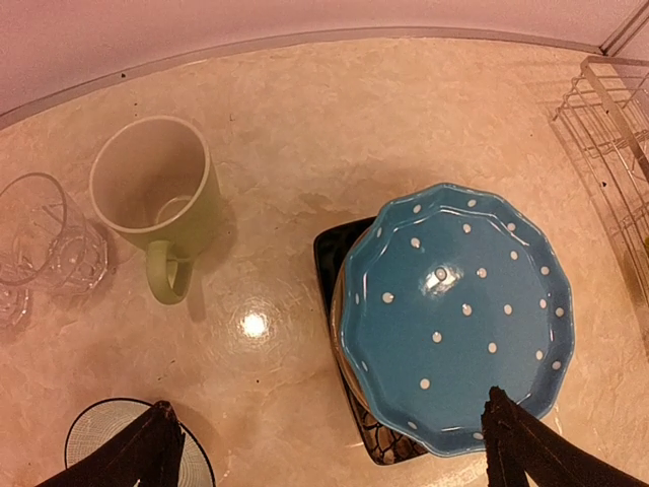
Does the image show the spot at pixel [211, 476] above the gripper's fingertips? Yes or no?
no
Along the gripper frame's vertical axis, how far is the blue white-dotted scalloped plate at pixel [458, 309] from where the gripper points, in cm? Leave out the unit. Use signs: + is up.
-6.2
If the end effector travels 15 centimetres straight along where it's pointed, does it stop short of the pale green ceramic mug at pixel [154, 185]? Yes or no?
yes
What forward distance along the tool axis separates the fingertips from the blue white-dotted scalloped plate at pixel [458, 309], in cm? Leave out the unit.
13.4
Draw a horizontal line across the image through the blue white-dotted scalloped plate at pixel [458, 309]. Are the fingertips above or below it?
below
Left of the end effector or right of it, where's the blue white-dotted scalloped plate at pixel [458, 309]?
right
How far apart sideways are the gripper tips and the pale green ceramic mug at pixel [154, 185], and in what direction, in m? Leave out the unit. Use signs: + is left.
0.137
